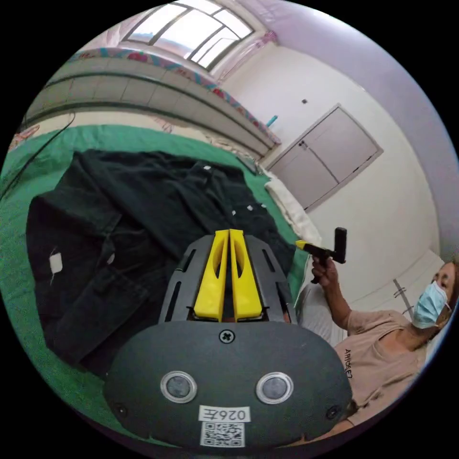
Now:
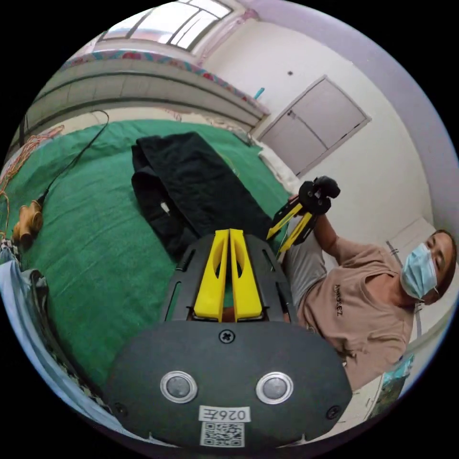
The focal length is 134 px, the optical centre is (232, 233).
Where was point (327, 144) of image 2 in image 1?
[338, 178]
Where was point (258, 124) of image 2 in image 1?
[268, 154]
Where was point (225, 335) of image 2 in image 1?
on the gripper
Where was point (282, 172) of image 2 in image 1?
[292, 209]
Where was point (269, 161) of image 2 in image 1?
[278, 195]
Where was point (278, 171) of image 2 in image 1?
[287, 208]
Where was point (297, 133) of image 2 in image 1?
[307, 165]
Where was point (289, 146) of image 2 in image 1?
[299, 178]
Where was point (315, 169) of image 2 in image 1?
[324, 203]
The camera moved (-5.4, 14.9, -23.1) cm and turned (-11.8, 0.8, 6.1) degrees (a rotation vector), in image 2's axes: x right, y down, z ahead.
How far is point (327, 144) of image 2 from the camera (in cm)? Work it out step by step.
Match in image 1: (338, 178)
Lens distortion: too large to triangulate
Depth by eye: about 186.4 cm
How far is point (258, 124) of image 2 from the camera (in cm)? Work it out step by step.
Match in image 1: (268, 154)
Lens distortion: too large to triangulate
Depth by eye: about 233.9 cm
